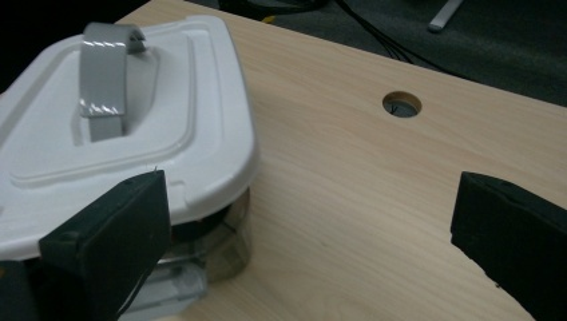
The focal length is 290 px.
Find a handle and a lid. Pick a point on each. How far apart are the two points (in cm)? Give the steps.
Handle: at (106, 80), depth ≈ 19.3 cm
Lid: at (166, 126), depth ≈ 19.5 cm
Difference across the image ≈ 5.0 cm
Depth difference = 19.5 − 19.3 = 0.2 cm
Distance = √(difference across the image² + depth difference²) = √(5.0² + 0.2²) = 5.0 cm
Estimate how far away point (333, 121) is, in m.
0.371
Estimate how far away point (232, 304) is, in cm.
25.7
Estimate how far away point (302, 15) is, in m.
1.686
